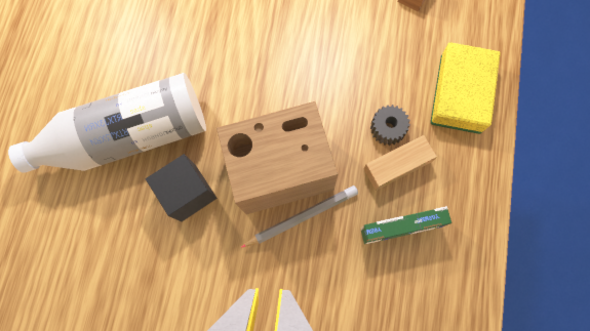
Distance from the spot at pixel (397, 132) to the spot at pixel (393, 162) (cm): 3.4
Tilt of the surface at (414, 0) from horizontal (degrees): 90
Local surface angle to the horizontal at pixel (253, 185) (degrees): 0
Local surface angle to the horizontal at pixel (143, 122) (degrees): 32
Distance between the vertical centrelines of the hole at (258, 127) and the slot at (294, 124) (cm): 3.4
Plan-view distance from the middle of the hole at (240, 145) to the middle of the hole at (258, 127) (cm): 2.5
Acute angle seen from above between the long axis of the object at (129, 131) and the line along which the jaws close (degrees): 21
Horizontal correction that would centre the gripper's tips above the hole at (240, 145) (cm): 13.9
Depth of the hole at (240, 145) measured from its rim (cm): 3.5
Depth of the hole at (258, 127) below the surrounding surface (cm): 0.5
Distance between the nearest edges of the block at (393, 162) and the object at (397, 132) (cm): 0.9
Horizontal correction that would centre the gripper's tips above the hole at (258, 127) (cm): 15.0
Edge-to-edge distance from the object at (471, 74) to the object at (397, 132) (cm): 2.8
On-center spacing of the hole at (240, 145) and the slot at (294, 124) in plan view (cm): 5.6
